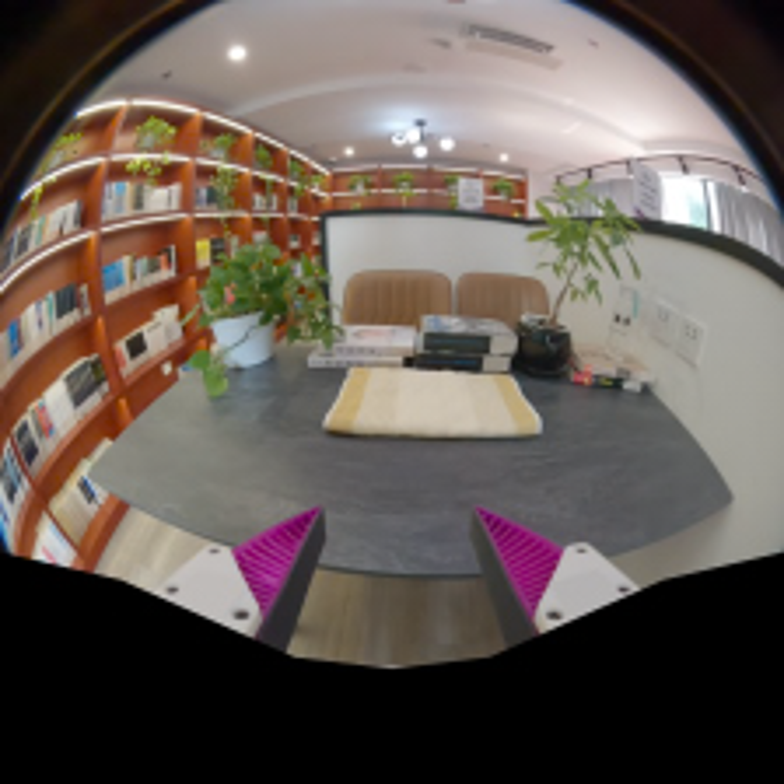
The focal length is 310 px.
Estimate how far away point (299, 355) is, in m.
0.749
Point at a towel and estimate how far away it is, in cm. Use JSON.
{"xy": [372, 400], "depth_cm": 52.5}
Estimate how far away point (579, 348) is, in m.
0.677
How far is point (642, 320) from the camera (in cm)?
60.5
